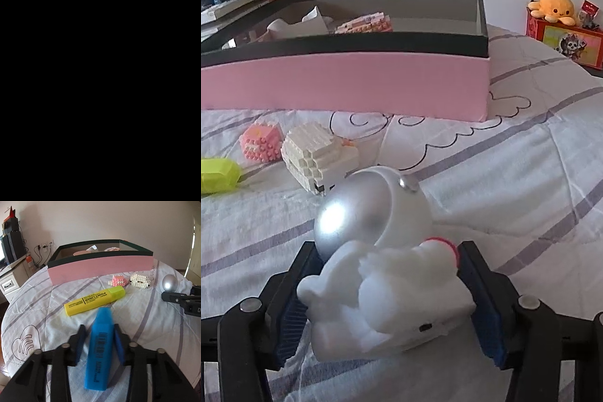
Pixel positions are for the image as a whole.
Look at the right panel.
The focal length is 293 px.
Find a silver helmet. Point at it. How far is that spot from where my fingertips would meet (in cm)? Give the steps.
Where the fingertips would meet: pixel (389, 255), depth ≈ 12.9 cm
Silver helmet: pixel (361, 215), depth ≈ 9.6 cm
Forward = object depth - fingertip depth = 9.6 - 12.9 = -3.3 cm
Right of the fingertips ≈ -0.9 cm
Down from the fingertips ≈ -2.3 cm
Total distance = √(forward² + right² + down²) = √((-3.3)² + (-0.9)² + (-2.3)²) = 4.1 cm
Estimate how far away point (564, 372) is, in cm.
7.4
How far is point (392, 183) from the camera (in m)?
0.099
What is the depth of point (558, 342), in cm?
5.6
